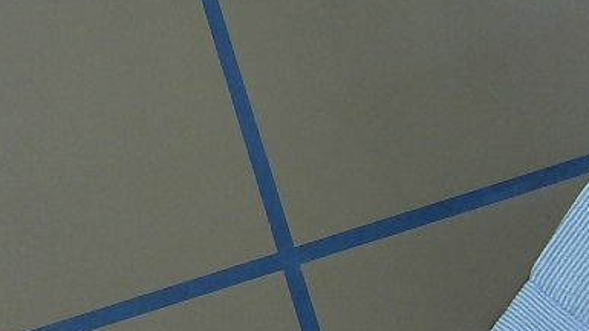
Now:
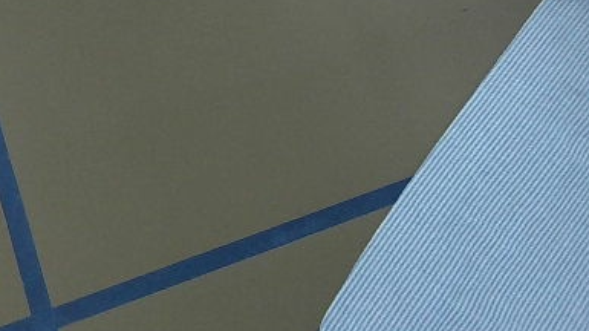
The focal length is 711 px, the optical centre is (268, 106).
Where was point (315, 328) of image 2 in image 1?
[526, 275]
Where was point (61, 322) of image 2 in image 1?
[303, 259]
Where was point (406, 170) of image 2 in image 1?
out of view
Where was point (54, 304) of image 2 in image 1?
[296, 244]
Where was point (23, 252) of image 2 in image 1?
[270, 199]
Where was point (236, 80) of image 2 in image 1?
[449, 58]
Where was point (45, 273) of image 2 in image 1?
[288, 218]
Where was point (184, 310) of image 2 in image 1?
[408, 254]
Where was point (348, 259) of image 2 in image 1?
[554, 217]
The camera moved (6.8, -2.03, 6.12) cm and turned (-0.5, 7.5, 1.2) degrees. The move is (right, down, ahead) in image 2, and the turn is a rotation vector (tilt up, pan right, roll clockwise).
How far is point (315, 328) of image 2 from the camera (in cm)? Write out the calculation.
Match in image 1: (526, 275)
Lens distortion: small
With the camera's turn undone = (526, 275) rotated by (0.5, -7.5, -1.2) degrees = (428, 258)
Disparity in x = 428 − 315 = 113 px
Pixels from centre = 428 − 268 = 160 px
Depth = (focal length × move right − pixels from centre × move ahead) / disparity = (711 × 6.8 − 160 × 6.12) / 113 = (4834.8 − 979.2) / 113 = 3855.6 / 113 = 34.1 cm
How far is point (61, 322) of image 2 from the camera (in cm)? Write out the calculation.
Match in image 1: (303, 259)
Lens distortion: small
With the camera's turn undone = (303, 259) rotated by (0.5, -7.5, -1.2) degrees = (213, 253)
Disparity in x = 213 − 61 = 152 px
Pixels from centre = 213 − 268 = -55 px
Depth = (focal length × move right − pixels from centre × move ahead) / disparity = (711 × 6.8 − (-55) × 6.12) / 152 = (4834.8 − (-336.6)) / 152 = 5171.4 / 152 = 34.0 cm
